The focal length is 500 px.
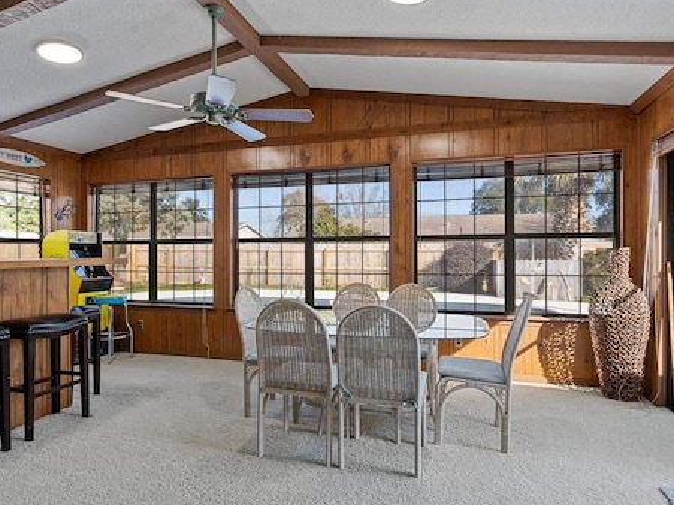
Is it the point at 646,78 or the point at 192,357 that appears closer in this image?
the point at 646,78

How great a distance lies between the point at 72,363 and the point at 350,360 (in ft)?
8.33

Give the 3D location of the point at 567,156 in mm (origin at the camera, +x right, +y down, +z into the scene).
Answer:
(2100, -879, 4579)

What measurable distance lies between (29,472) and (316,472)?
1.56 m

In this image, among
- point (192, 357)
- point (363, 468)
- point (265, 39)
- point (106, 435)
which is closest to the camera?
point (363, 468)

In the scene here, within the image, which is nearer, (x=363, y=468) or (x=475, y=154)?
(x=363, y=468)

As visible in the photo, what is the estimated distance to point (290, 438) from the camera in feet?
10.5

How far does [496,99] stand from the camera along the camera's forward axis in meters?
4.65

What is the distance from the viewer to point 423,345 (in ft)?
11.7

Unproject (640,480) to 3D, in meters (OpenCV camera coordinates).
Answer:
(1.60, 1.20, 2.64)

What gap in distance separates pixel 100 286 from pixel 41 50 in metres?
2.85

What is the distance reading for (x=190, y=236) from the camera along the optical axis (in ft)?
19.7

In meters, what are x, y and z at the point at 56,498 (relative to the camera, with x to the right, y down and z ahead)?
(-1.37, 1.20, 2.44)

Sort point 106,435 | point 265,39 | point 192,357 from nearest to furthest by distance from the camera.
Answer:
point 106,435, point 265,39, point 192,357

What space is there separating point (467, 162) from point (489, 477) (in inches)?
120

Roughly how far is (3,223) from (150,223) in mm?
1525

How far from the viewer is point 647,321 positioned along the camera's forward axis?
390 centimetres

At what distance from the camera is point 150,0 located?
3.18m

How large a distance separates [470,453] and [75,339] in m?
3.34

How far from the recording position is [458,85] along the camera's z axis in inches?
177

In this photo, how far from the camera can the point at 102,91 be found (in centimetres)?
452

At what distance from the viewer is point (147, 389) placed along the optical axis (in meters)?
4.37

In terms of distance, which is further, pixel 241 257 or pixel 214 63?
pixel 241 257
